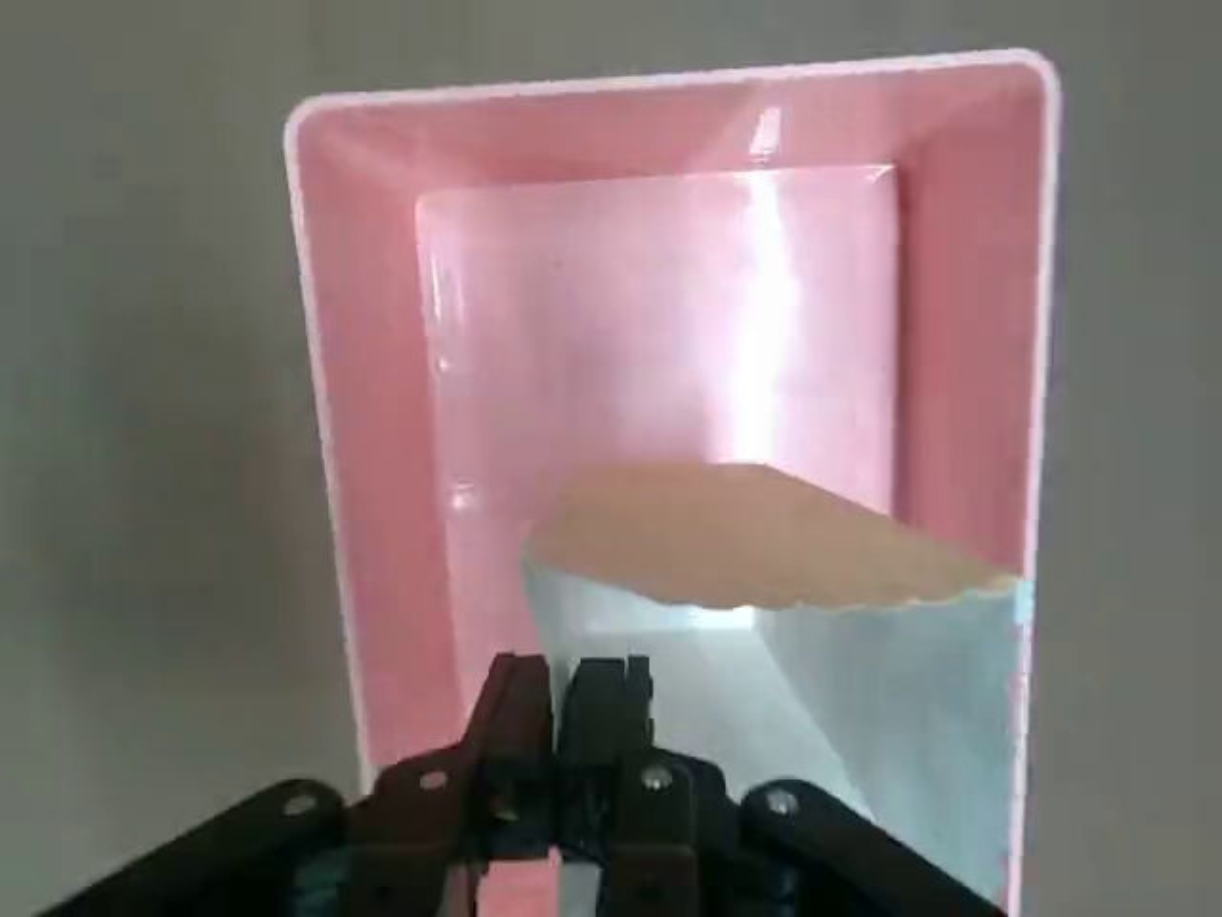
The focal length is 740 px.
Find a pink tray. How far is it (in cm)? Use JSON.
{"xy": [783, 266], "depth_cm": 32.8}
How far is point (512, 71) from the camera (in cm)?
31.9
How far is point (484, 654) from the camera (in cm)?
36.4
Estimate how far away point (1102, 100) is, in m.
0.312
